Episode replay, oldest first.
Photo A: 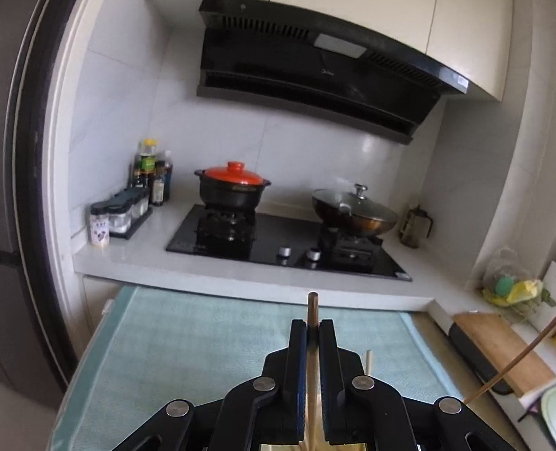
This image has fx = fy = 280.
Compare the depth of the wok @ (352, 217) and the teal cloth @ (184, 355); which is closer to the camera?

Should be the teal cloth.

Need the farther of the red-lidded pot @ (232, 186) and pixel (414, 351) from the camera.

The red-lidded pot @ (232, 186) is more distant.

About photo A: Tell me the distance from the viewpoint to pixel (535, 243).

Roughly 700 mm from the viewpoint.

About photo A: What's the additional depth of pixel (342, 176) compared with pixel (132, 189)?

About 349 mm further away.

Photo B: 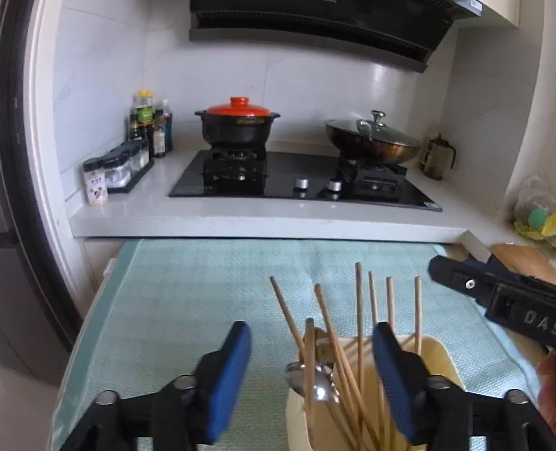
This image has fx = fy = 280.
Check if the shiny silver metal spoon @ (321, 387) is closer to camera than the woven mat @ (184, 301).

yes

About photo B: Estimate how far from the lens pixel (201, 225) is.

Pixel (201, 225) sits about 587 mm away.

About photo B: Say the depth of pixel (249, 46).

900 mm from the camera.

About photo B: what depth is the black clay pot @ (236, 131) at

I'd say 741 mm.

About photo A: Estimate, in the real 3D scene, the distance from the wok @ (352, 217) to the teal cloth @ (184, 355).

I get 609 mm.

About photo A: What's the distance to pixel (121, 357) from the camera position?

It's about 420 mm away.

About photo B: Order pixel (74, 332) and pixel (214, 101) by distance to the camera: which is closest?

Pixel (74, 332) sits closer.

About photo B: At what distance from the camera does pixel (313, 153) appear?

It's 1127 mm away.

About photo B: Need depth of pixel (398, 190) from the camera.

821 mm from the camera.

